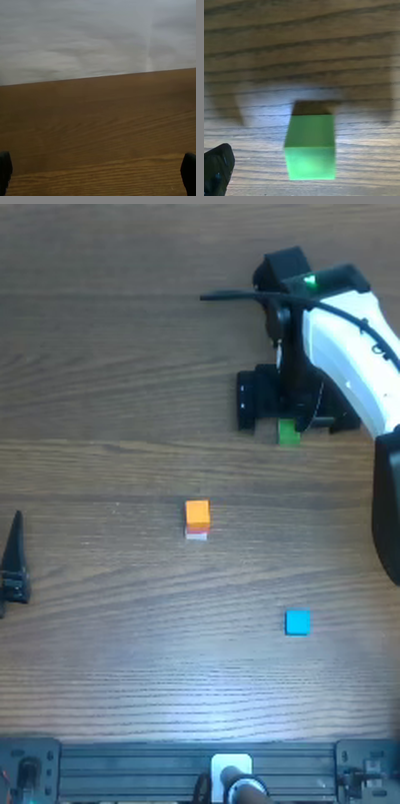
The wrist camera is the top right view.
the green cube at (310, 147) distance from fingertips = 0.6 in
